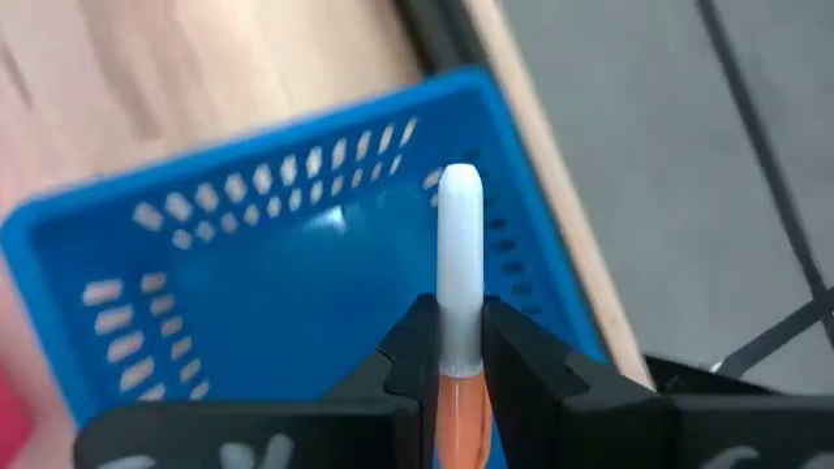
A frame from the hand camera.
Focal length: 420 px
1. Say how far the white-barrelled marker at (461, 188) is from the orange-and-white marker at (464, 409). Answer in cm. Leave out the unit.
5.4
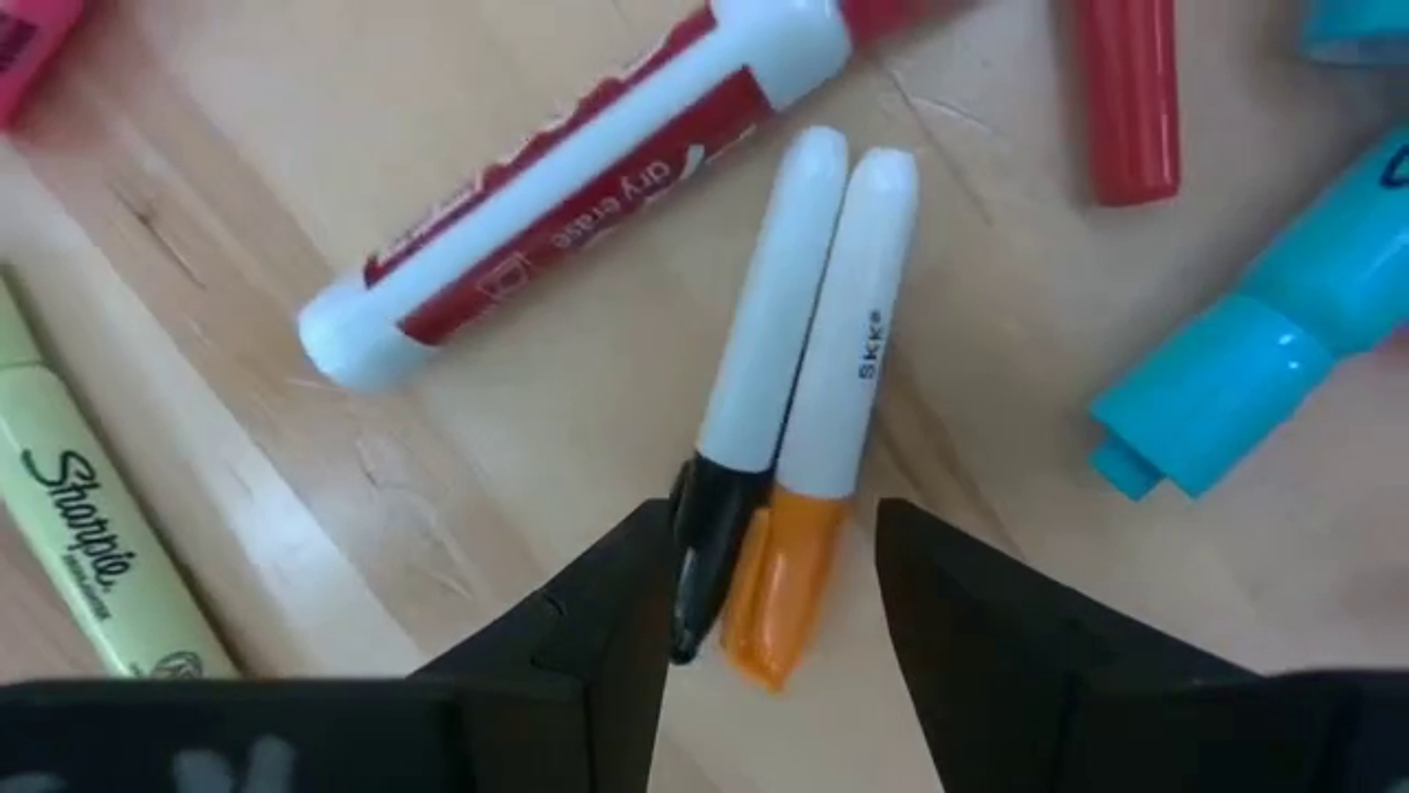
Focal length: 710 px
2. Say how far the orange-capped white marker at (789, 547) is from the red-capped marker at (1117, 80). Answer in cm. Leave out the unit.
7.7
